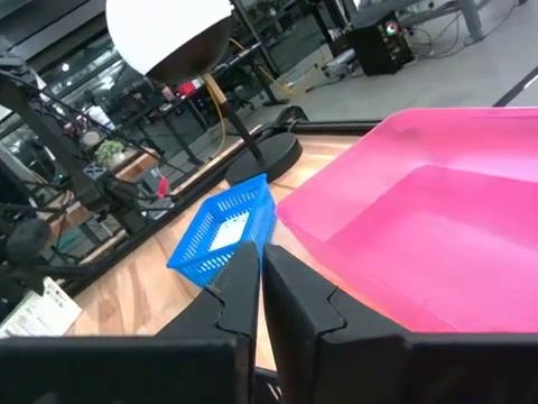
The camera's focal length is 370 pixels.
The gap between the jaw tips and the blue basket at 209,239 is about 411 millimeters.
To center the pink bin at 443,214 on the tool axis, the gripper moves 182 millimeters right and 73 millimeters down.
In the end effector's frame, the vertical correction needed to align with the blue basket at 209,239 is 177 millimeters down.
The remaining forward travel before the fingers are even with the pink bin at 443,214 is 209 millimeters.
